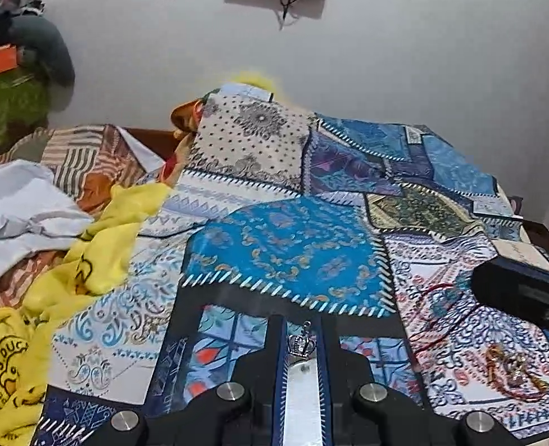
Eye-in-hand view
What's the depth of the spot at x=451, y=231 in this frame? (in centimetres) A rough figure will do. 53 centimetres or so.
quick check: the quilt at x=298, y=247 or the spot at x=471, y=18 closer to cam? Pretty sure it's the quilt at x=298, y=247.
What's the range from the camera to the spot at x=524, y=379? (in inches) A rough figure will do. It's 9 inches away.
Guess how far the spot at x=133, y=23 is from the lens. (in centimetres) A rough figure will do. It's roughly 126 centimetres from the lens.
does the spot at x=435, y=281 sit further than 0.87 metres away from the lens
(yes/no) no
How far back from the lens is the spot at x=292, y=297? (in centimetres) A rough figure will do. Somewhere near 32 centimetres.
